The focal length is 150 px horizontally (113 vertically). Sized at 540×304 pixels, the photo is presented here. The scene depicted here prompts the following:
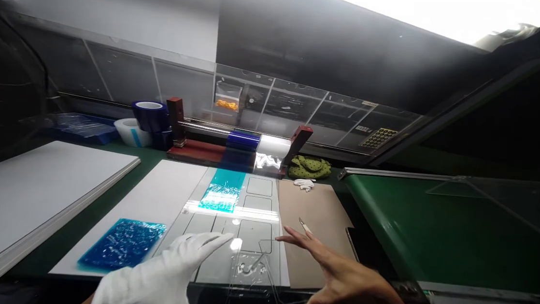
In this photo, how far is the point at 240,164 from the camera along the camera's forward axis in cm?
67.8

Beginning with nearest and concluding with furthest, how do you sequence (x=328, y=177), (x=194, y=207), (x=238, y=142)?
(x=194, y=207) < (x=238, y=142) < (x=328, y=177)

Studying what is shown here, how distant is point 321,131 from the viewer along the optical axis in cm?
78.6

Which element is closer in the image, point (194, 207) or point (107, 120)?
point (194, 207)

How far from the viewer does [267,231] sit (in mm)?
496

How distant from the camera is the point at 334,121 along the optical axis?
29.28 inches

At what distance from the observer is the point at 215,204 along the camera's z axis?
522mm

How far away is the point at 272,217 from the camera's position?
1.808 feet

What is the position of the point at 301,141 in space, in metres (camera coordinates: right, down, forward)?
(0.130, -0.059, 0.645)

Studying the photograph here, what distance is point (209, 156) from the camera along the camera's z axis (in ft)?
2.20

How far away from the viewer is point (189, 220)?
0.45 m

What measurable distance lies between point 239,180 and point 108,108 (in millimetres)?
790

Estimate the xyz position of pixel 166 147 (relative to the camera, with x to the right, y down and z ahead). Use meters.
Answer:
(-0.508, -0.032, 0.695)

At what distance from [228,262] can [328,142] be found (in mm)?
777

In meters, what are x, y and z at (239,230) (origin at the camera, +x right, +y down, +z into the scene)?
(-0.102, 0.348, 0.467)

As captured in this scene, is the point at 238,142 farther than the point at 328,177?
No

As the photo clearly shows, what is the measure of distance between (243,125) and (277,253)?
675mm

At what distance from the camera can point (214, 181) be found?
1.954ft

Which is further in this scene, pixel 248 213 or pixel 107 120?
pixel 107 120

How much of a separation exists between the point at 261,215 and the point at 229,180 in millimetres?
219

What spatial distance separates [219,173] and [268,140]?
28.2cm

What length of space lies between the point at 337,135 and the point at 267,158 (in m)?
0.41

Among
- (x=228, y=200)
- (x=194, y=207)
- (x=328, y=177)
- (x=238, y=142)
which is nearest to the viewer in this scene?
(x=194, y=207)
